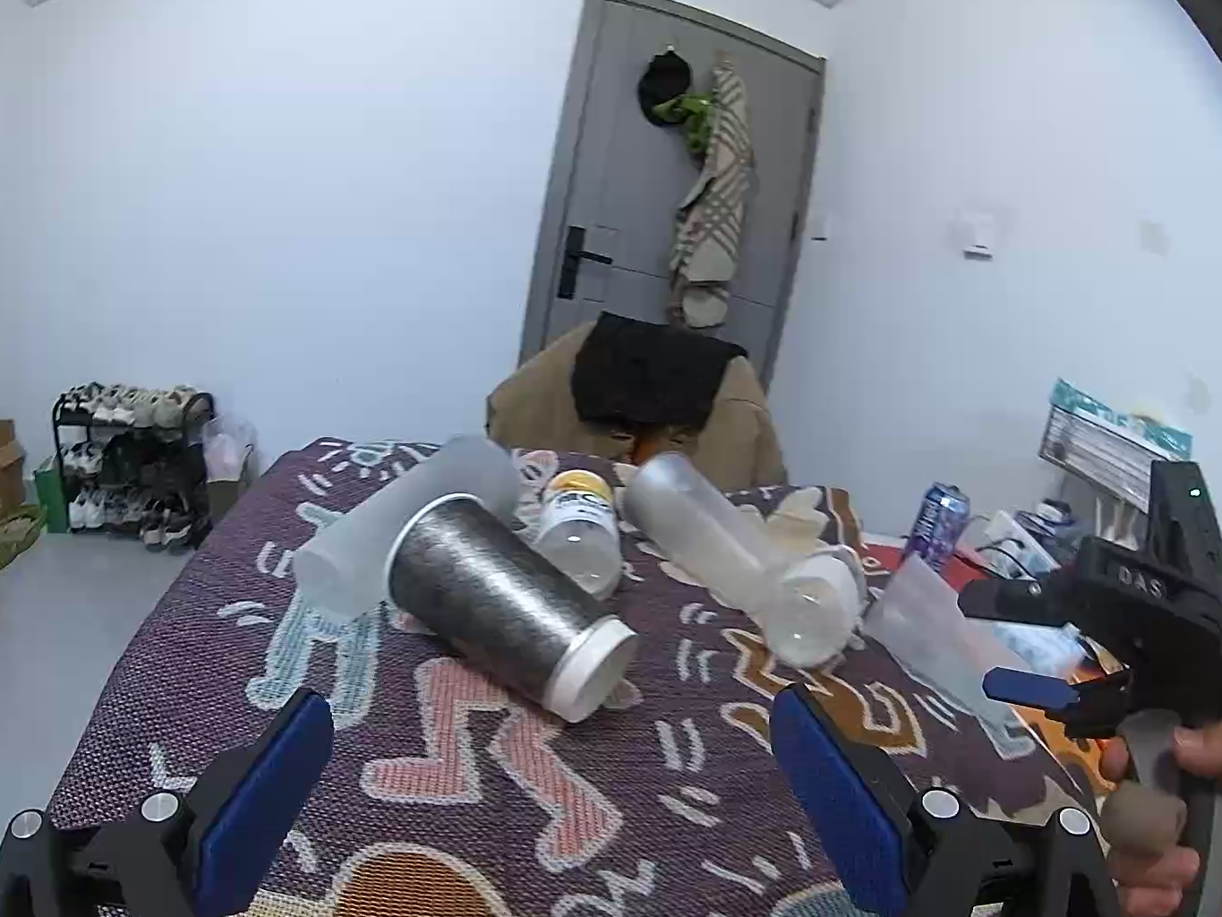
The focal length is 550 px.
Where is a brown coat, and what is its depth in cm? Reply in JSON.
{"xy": [537, 402], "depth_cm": 108.3}
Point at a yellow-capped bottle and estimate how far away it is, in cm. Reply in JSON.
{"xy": [581, 533], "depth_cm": 39.4}
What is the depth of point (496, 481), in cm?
43.1
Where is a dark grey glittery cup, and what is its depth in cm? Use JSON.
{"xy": [500, 609], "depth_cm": 29.0}
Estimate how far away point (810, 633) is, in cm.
35.6
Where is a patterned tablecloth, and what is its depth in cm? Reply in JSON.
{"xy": [460, 815], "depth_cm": 23.0}
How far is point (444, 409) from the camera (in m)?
1.75
